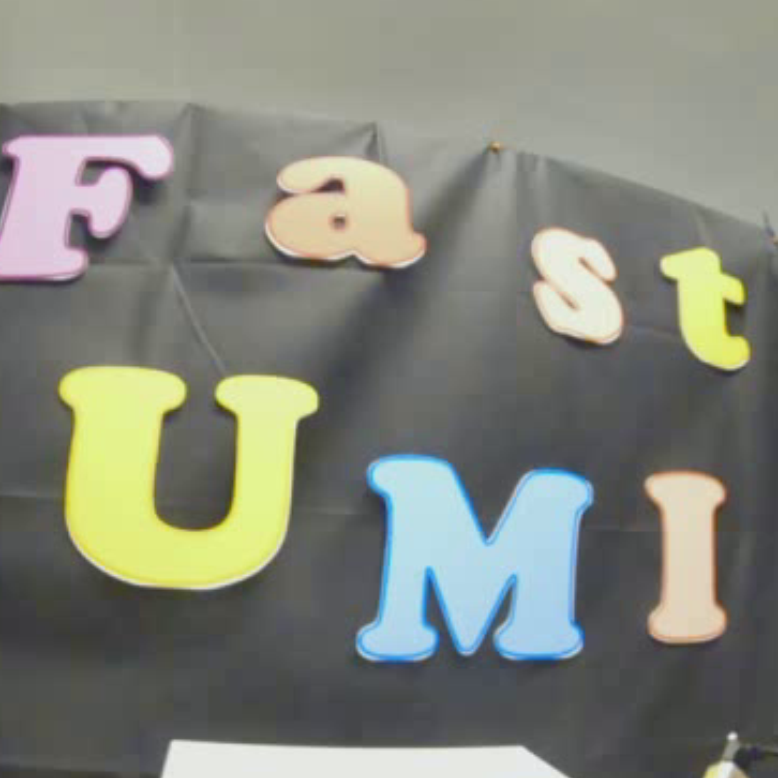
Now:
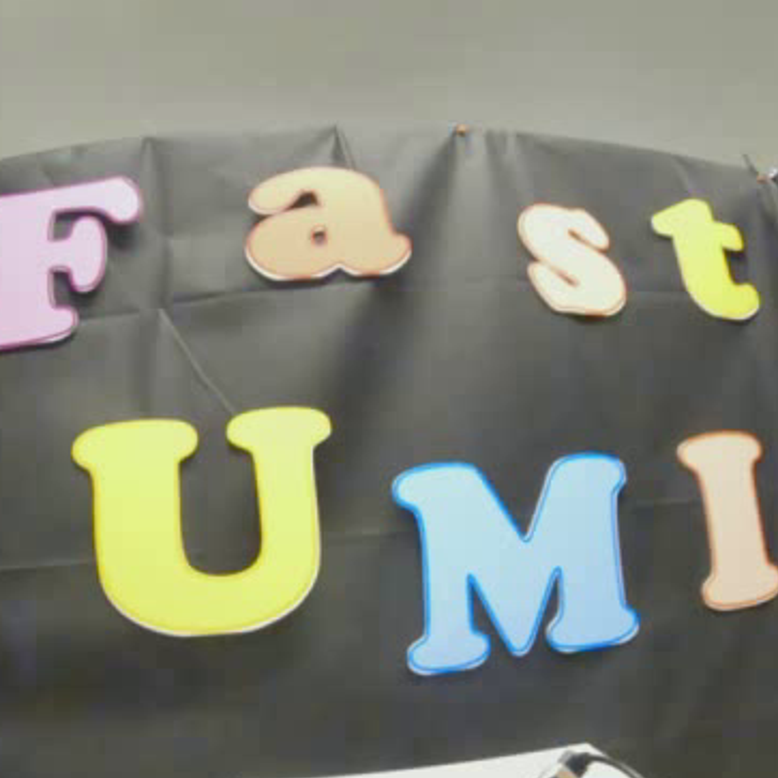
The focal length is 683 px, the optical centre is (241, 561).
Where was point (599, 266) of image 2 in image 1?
[601, 296]
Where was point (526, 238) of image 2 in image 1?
[537, 258]
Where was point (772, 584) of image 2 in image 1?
[716, 624]
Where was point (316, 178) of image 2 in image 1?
[346, 168]
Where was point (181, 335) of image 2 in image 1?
[187, 293]
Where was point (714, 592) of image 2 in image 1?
[660, 624]
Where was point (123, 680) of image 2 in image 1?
[68, 623]
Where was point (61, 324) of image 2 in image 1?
[71, 265]
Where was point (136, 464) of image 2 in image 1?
[121, 409]
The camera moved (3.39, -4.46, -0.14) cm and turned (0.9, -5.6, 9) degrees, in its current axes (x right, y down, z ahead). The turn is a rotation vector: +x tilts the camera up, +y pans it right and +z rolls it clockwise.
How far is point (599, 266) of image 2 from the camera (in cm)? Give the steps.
Same point in image 1: (601, 296)
Lens distortion: too large to triangulate
Depth ≈ 87.5 cm
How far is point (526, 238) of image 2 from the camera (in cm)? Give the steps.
Same point in image 1: (537, 258)
Lens distortion: too large to triangulate
Depth ≈ 87.8 cm
